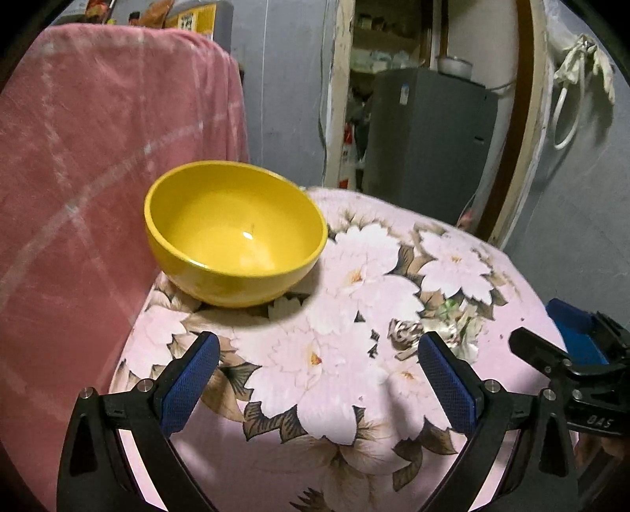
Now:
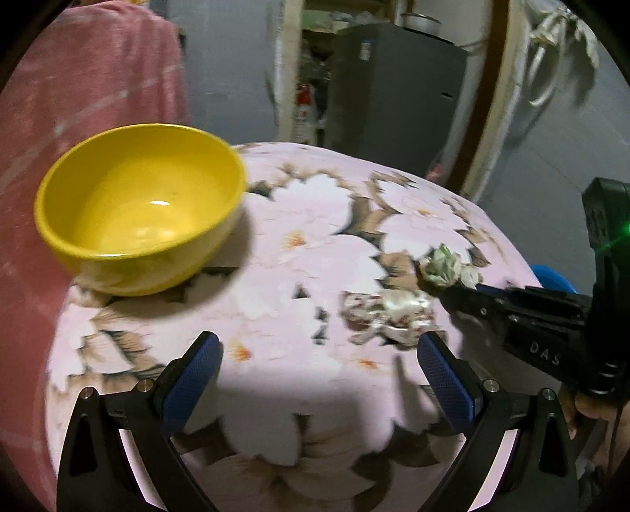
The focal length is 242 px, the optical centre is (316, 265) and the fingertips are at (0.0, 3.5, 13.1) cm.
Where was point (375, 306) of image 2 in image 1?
[416, 330]
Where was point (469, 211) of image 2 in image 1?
[494, 257]
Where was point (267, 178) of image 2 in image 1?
[331, 223]
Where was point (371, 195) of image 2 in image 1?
[415, 244]
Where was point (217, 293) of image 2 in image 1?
[294, 312]
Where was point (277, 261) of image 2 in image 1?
[341, 292]
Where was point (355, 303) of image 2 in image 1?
[402, 327]
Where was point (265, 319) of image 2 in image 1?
[332, 335]
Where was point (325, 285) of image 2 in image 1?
[377, 313]
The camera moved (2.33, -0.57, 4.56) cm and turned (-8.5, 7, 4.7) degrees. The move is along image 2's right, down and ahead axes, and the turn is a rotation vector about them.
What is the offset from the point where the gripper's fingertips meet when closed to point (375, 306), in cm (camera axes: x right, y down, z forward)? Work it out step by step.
Same point in image 1: (416, 330)
Lens distortion: too large to triangulate
Estimated depth: about 13.1 cm
Right of the camera = (x - centre x) * depth / focal length = (375 - 316) * 13.1 / 242 = 3.2 cm
Down from the camera = (y - centre y) * depth / focal length = (306 - 265) * 13.1 / 242 = 2.2 cm
From the fingertips = (right, down, depth) - fingertips = (3.2, 2.2, 13.1) - (0.0, 3.5, 13.1) = (3.2, -1.3, 0.0) cm
Between the fingers? maybe
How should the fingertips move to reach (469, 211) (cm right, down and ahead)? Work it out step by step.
Same point in image 1: (494, 257)
Lens distortion: too large to triangulate
Estimated depth: about 24.6 cm
Right of the camera: about 18.7 cm
Down from the camera: about -6.6 cm
From the fingertips = (right, down, depth) - fingertips = (18.7, -6.6, 24.6) - (0.0, 3.5, 13.1) = (18.7, -10.1, 11.5) cm
Between the fingers? no
